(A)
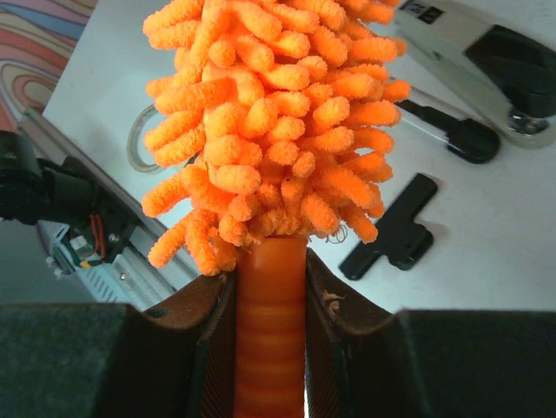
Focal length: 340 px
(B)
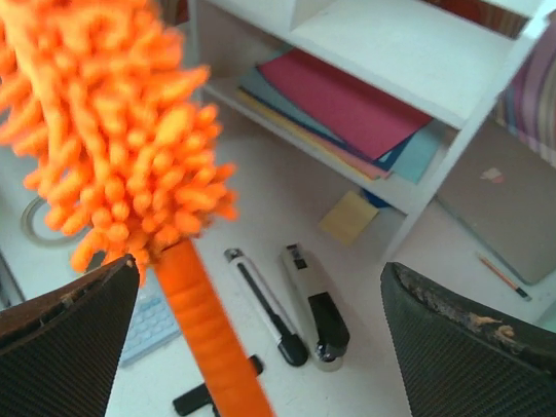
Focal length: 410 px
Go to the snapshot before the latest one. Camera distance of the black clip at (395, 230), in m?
0.265

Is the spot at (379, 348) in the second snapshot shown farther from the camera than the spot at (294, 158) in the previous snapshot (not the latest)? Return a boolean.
True

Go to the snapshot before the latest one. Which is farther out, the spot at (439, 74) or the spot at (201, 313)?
spot at (439, 74)

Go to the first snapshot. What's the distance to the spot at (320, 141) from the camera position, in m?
0.101

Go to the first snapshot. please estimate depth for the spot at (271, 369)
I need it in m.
0.100

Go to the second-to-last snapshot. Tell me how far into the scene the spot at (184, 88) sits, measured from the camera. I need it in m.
0.098

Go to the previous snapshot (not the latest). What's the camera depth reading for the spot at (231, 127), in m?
0.095

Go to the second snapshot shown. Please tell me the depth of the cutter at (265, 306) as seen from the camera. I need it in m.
0.477

